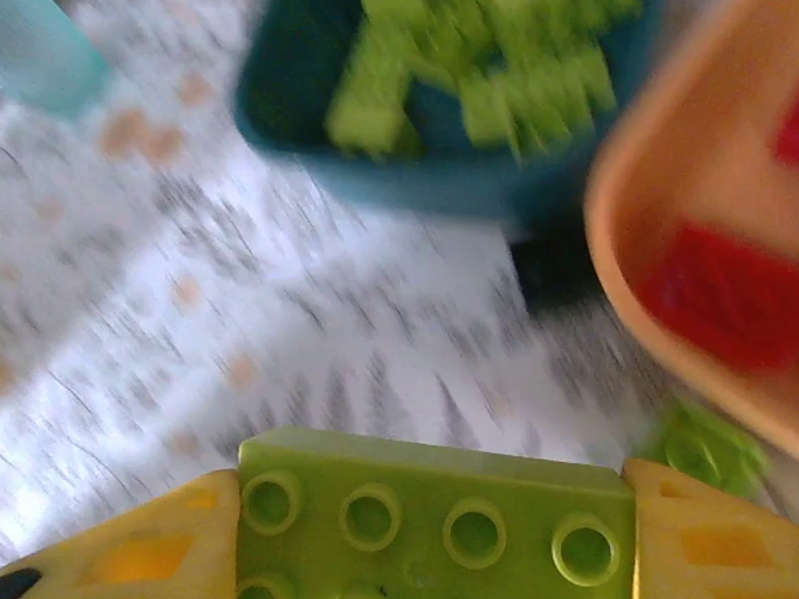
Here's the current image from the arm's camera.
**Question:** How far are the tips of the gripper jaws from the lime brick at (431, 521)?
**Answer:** 1.6 cm

